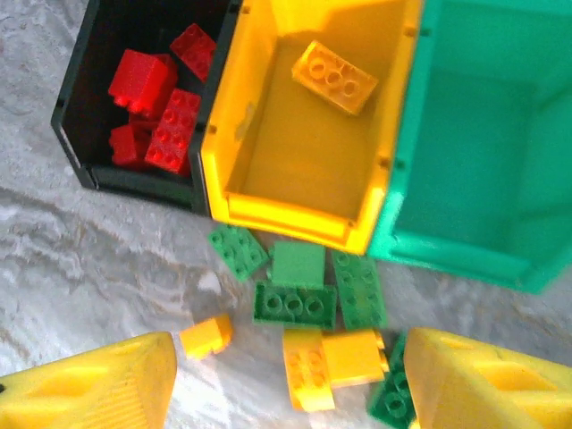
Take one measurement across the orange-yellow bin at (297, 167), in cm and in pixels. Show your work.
Real span ≈ 12.1 cm
Edge pixels: (217, 92), (398, 128)
Span in the image = √((398 - 217)² + (128 - 92)²) = 185 px
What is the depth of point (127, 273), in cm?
31.5
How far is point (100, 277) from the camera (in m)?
0.318
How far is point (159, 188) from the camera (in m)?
0.278
